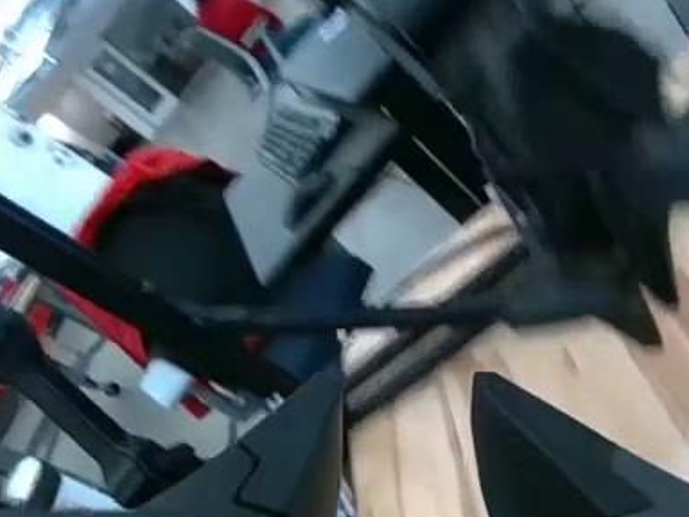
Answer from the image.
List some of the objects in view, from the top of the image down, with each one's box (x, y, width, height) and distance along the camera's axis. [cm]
computer keyboard: [257, 97, 86, 83]; 118.6 cm
red jacket: [61, 147, 151, 271]; 163.8 cm
black office chair: [93, 169, 280, 212]; 167.6 cm
black computer mouse: [285, 171, 51, 59]; 98.8 cm

